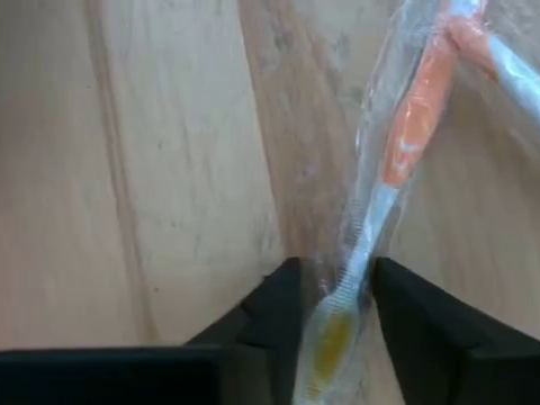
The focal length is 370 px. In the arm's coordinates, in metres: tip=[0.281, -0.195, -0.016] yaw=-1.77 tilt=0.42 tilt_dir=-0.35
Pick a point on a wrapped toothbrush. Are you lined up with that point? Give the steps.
Wrapped toothbrush: at (374, 214)
Where the gripper would land: (337, 269)
Gap right in the image ≈ 0.009 m
Gap up in the image ≈ 0.016 m
Image right, in the arm's axes = (cos(yaw), sin(yaw)) = (cos(-1.77), sin(-1.77)) = (-0.198, -0.980)
Image up, in the arm's axes = (-sin(yaw), cos(yaw)) = (0.980, -0.198)
Move = gap right · image right + gap up · image up = 0.009 · (-0.198, -0.980) + 0.016 · (0.980, -0.198) = (0.014, -0.012) m
Goal = tip + move = (0.281, -0.195) + (0.014, -0.012) = (0.295, -0.207) m
Distance to move = √(0.014² + (-0.012)²) = 0.018 m
Lined up (within 0.02 m)? 0.018 < 0.02, so yes
